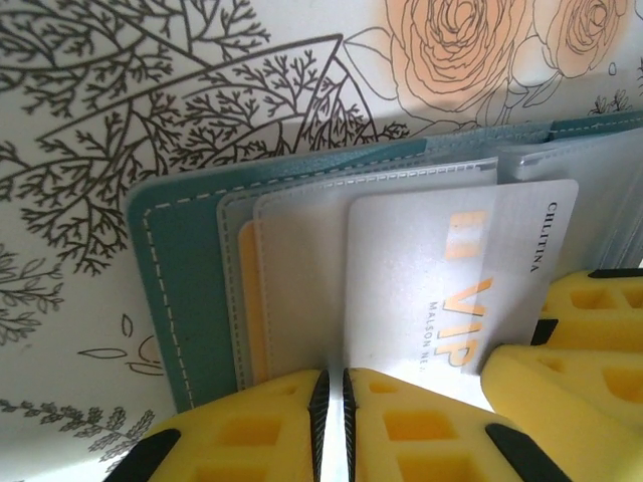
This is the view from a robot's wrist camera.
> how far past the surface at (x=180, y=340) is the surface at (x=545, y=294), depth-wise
1.1 in
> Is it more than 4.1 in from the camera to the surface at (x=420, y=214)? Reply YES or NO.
NO
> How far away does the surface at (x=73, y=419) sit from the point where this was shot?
2.9 in
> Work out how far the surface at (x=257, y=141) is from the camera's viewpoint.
2.7 in
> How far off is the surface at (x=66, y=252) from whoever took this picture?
2.4 in
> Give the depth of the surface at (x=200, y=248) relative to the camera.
2.6 in
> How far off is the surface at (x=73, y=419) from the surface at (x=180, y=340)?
1.0 in
